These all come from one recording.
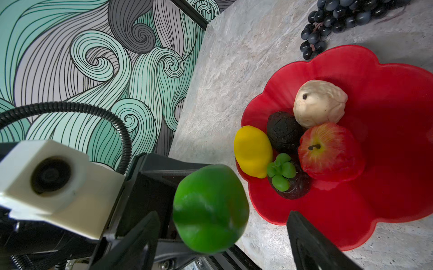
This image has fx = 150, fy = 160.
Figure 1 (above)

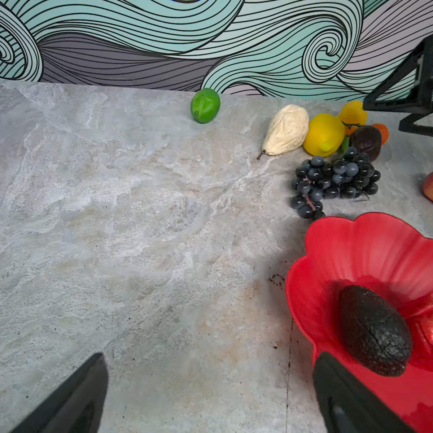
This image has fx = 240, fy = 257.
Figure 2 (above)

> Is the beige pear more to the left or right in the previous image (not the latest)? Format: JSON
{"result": "right"}
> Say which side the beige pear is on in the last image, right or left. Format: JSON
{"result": "right"}
